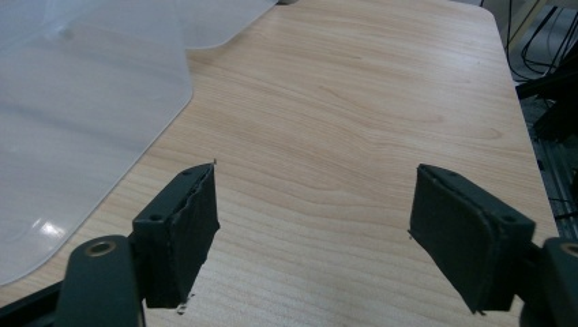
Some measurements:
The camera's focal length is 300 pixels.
**Question:** How far away from the viewer does the spot at pixel <303, 143> sit? Tell me briefly.
**Answer:** About 7.7 inches.

**Question:** For this image, determine the depth of the spot at pixel <476, 96>. Answer in a sentence.
**Answer:** I'd estimate 9.5 inches.

**Question:** Depth comparison between the spot at pixel <499, 196> and the spot at pixel <252, 300>: which is farther? Answer in a sentence.
**Answer:** The spot at pixel <499, 196> is deeper.

**Question:** Of the two, the spot at pixel <310, 308> and the spot at pixel <30, 136>, which one is farther back? Answer in a sentence.
**Answer:** My answer is the spot at pixel <30, 136>.

**Question:** Please give distance of the spot at pixel <252, 300> from the spot at pixel <303, 143>. Tell me briefly.
**Answer:** Best guess: 4.0 inches.

**Question:** From where this photo was taken, how far away is the spot at pixel <194, 120>? Tell me briefly.
**Answer:** Looks like 8.0 inches.

